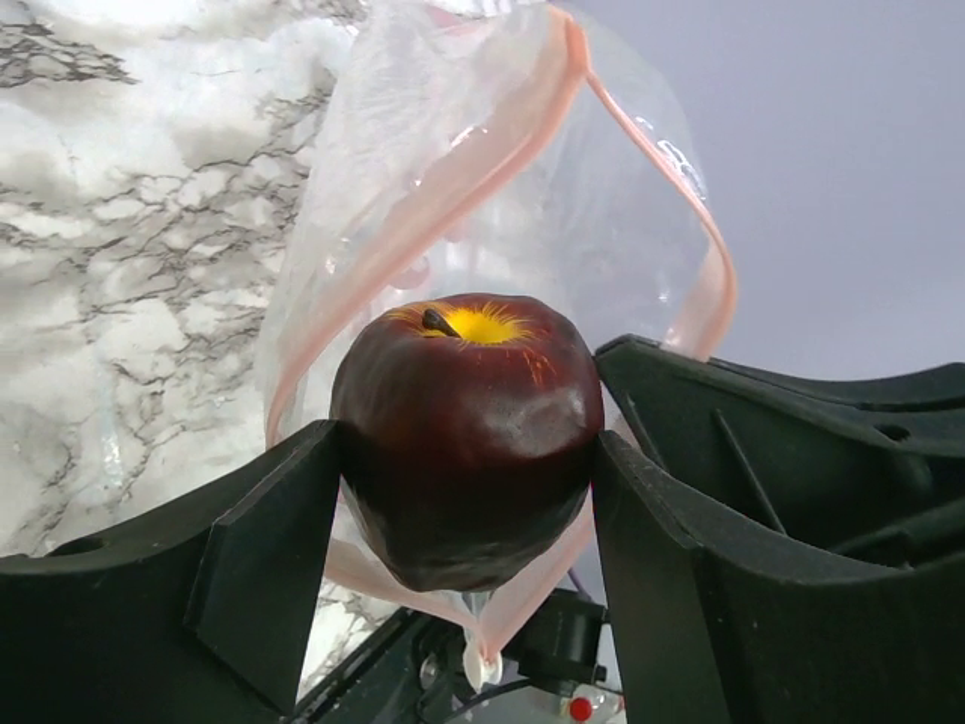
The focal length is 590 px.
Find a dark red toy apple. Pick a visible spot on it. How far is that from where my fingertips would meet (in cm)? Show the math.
Where the fingertips would meet: pixel (461, 443), depth ≈ 14.9 cm
Dark red toy apple: pixel (460, 430), depth ≈ 12.2 cm
Ahead = object depth - fingertip depth = 12.2 - 14.9 = -2.7 cm
Right of the fingertips ≈ 0.1 cm
Down from the fingertips ≈ -0.6 cm
Total distance = sqrt(ahead^2 + right^2 + down^2) = sqrt((-2.7)^2 + 0.1^2 + (-0.6)^2) = 2.8 cm
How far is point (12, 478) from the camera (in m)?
0.237
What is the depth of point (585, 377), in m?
0.140
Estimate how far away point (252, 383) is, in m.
0.346
